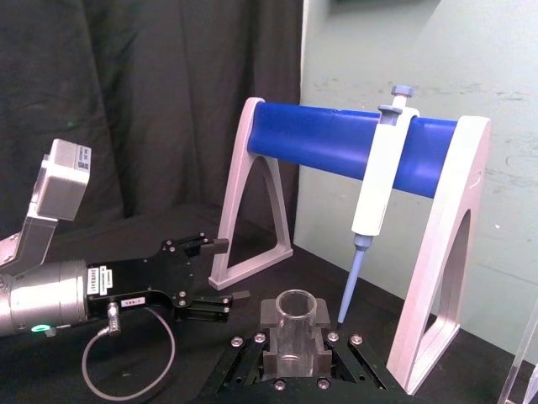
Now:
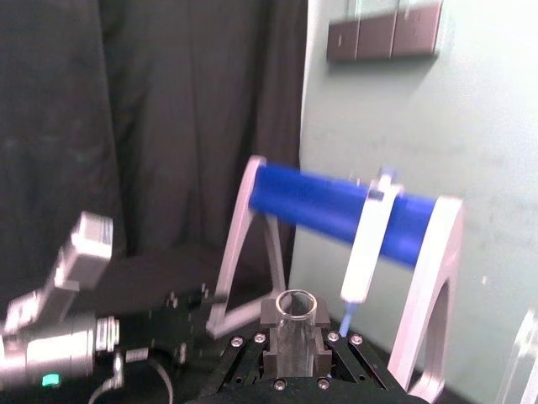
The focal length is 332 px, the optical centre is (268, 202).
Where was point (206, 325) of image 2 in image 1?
[208, 276]
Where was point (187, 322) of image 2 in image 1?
[186, 269]
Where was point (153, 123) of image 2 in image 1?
[142, 73]
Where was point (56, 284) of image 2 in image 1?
[30, 215]
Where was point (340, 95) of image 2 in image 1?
[342, 38]
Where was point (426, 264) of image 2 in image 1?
[446, 193]
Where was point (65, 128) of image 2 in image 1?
[46, 77]
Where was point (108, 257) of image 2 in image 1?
[84, 183]
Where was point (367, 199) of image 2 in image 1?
[380, 121]
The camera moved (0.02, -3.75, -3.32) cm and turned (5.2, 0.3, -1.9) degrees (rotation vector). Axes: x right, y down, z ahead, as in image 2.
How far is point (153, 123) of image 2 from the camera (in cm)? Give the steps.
Match in image 1: (142, 73)
Lens distortion: small
With the camera's turn undone = (142, 73) rotated by (-5.2, -0.3, 1.9) degrees = (148, 102)
Parallax in y = 102 − 123 = -21 px
Pixels from centre = 102 − 202 = -100 px
Depth = (focal length × move down − pixels from centre × move ahead) / parallax = (332 × (-3.75) − (-100) × (-3.32)) / (-21) = (-1245 − 332) / (-21) = -1577 / (-21) = 75.1 cm
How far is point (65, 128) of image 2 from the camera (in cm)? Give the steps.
Match in image 1: (46, 77)
Lens distortion: small
With the camera's turn undone = (46, 77) rotated by (-5.2, -0.3, 1.9) degrees = (54, 103)
Parallax in y = 103 − 128 = -25 px
Pixels from centre = 103 − 202 = -99 px
Depth = (focal length × move down − pixels from centre × move ahead) / parallax = (332 × (-3.75) − (-99) × (-3.32)) / (-25) = (-1245 − 328.68) / (-25) = -1573.68 / (-25) = 62.9 cm
